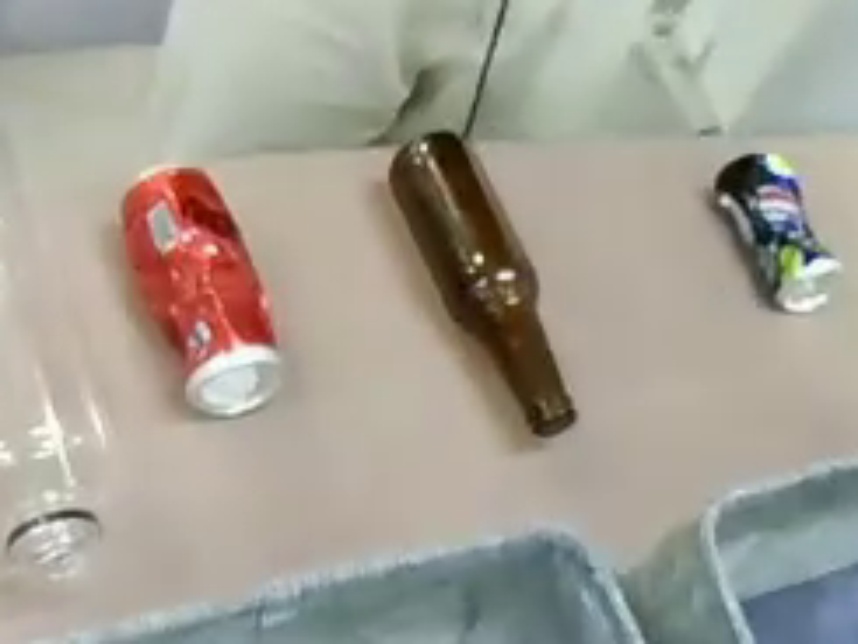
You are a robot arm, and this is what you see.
Q1. Before the grasp: does the red can at (201,281) fit within a 91 mm grip aperture? Return a boolean.
A1. true

